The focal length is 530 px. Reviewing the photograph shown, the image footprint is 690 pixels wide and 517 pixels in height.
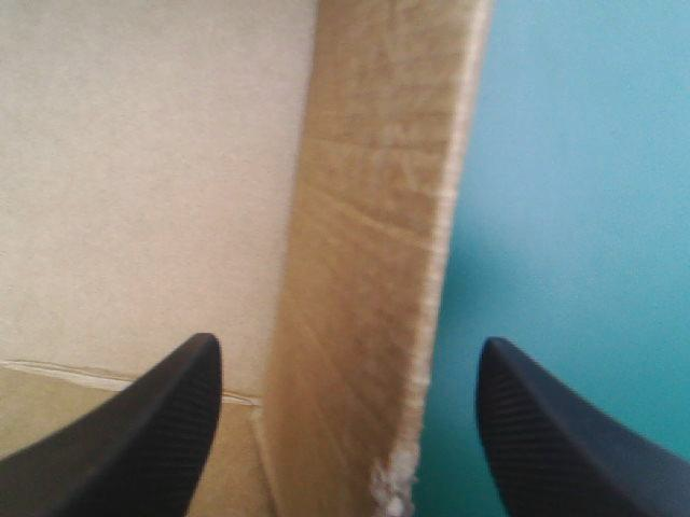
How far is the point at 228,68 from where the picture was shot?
0.190 meters

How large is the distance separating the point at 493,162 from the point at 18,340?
0.192 meters

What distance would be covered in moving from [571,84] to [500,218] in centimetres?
5.0

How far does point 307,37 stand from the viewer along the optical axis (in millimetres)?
186

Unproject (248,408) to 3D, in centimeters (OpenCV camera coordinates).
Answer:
(-3.6, 6.7, 20.3)

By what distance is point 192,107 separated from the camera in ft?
0.633

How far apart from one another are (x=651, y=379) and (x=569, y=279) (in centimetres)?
4.6

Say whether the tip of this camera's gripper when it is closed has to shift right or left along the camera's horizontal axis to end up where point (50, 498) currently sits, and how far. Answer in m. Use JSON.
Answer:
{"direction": "left", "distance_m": 0.034}

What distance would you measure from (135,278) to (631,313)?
0.180 meters

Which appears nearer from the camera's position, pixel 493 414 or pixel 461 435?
pixel 493 414

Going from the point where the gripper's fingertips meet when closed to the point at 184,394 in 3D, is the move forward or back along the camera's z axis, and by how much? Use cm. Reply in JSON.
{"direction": "back", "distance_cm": 2.5}

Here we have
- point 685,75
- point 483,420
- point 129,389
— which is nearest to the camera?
point 129,389

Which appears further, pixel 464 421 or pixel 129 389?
pixel 464 421

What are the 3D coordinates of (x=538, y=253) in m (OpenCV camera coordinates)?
(0.069, 0.007, 0.188)

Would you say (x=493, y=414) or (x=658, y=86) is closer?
(x=493, y=414)

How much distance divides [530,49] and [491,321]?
9.5cm

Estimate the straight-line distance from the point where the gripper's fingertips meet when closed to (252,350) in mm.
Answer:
88

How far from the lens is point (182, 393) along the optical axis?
0.097 meters

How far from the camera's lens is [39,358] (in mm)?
210

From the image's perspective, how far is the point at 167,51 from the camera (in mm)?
191

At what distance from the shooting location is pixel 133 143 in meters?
0.197

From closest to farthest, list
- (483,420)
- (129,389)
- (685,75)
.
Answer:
(129,389)
(483,420)
(685,75)

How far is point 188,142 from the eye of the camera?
0.638 ft

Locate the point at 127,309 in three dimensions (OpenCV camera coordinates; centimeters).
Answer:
(-8.2, 2.9, 20.4)

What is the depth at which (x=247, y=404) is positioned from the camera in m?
0.204

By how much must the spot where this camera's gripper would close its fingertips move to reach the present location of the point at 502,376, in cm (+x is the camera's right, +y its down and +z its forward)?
(3.0, -0.4, -1.8)

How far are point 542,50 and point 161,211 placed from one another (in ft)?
0.479
